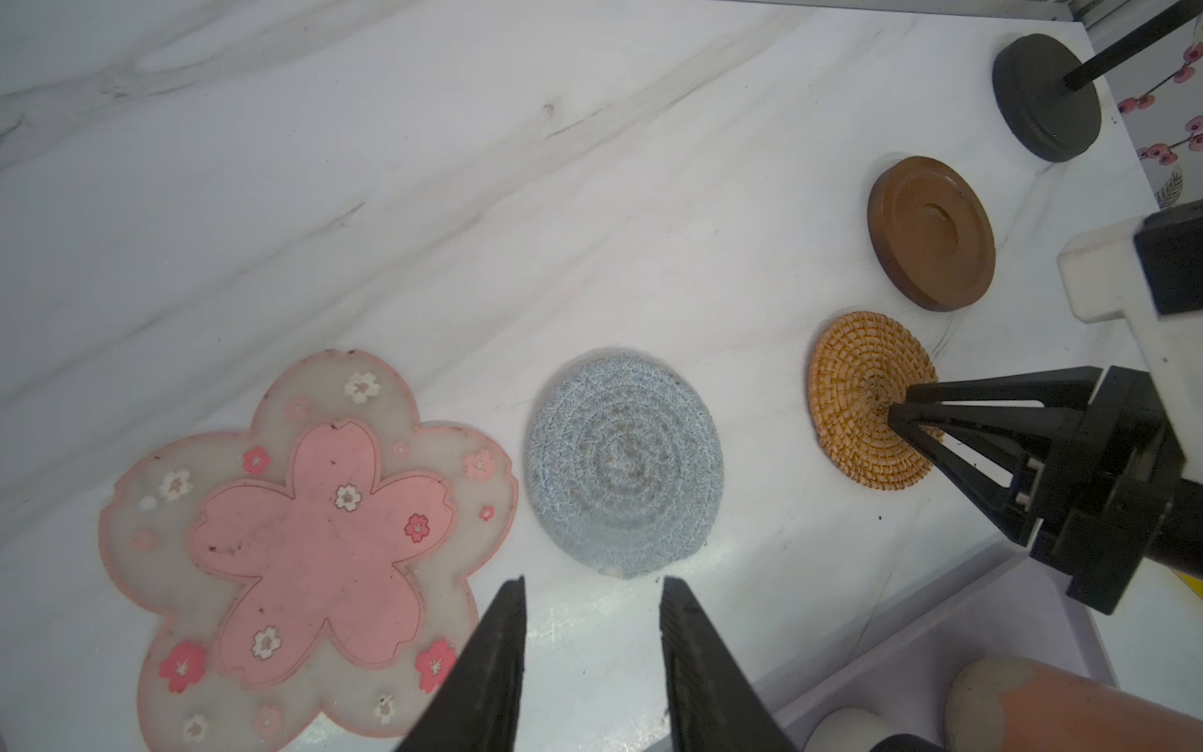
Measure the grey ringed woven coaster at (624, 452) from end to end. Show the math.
Physical span ≈ 10.5 cm
Edges: (532, 503), (713, 425)
Apparent span = √((713 − 532)² + (503 − 425)²) = 197 px
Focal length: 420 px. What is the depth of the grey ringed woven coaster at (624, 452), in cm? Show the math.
Depth = focal length × physical span ÷ apparent span = 420 × 10.5 ÷ 197 = 22.4 cm
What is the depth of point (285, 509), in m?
0.177
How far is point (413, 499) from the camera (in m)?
0.191
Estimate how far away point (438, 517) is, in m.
0.192
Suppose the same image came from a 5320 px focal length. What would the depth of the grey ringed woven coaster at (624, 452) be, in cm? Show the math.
Depth = focal length × physical span ÷ apparent span = 5320 × 10.5 ÷ 197 = 283.6 cm
